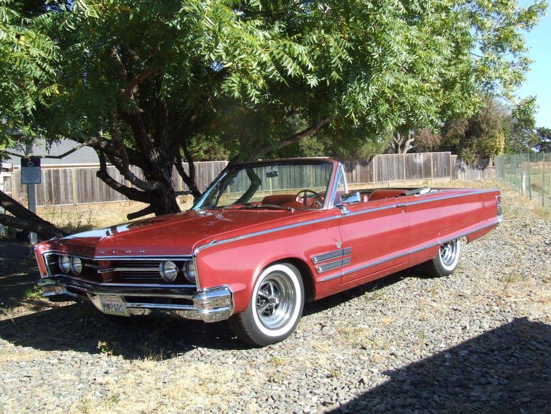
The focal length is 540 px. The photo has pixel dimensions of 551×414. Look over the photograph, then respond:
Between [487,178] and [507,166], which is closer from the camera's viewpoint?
[507,166]

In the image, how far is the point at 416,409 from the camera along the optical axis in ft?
11.5

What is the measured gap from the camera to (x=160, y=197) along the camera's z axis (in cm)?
859

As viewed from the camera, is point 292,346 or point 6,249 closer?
point 292,346

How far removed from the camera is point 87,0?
16.9 feet

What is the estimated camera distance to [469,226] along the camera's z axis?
7.28 meters

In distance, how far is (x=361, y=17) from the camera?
6.41 metres

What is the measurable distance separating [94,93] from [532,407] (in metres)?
4.88

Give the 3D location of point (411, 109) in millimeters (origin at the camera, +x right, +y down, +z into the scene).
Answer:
(2036, -1448, 8009)

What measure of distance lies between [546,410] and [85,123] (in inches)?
184

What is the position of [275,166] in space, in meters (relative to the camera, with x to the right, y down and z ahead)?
(0.00, -0.46, 6.01)

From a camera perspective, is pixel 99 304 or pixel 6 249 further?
pixel 6 249

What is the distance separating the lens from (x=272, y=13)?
23.7ft

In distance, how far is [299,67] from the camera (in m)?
5.97

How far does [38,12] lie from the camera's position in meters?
7.20

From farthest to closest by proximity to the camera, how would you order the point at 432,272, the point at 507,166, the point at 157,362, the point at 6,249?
1. the point at 507,166
2. the point at 6,249
3. the point at 432,272
4. the point at 157,362

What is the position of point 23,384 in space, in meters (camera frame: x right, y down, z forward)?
(-1.95, 1.37, 4.16)

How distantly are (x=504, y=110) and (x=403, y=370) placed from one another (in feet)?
130

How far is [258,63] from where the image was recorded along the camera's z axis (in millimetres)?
5835

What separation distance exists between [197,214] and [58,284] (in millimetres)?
1484

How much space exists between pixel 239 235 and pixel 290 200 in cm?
142

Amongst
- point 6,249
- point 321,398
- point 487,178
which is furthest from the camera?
point 487,178

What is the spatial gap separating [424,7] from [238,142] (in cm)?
378
